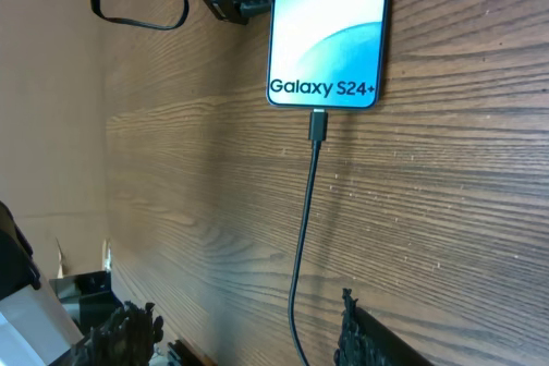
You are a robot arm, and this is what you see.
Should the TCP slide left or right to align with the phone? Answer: Right.
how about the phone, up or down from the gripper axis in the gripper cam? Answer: Up.
